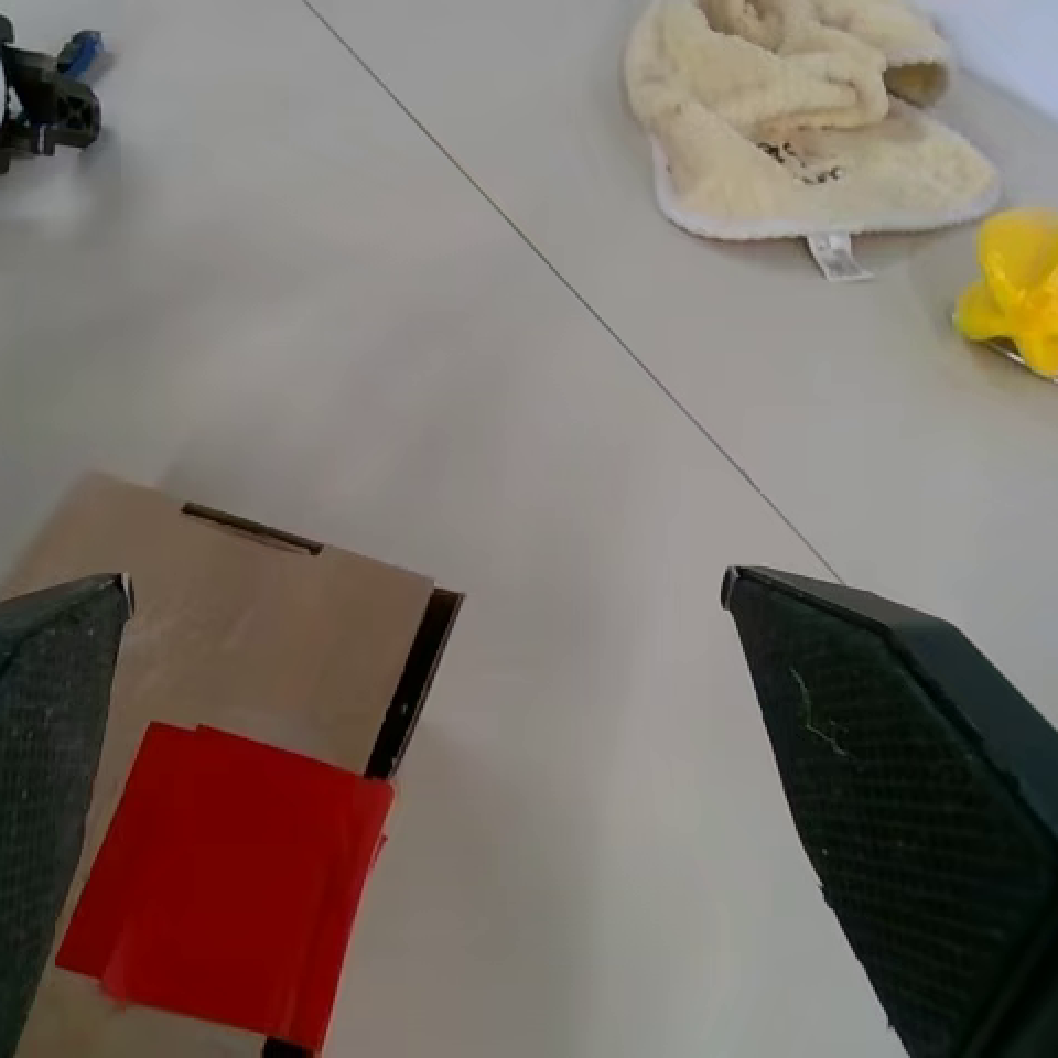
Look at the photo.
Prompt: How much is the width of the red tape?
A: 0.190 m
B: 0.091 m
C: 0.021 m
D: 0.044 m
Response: D: 0.044 m

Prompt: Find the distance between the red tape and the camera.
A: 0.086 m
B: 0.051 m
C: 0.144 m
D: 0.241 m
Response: C: 0.144 m

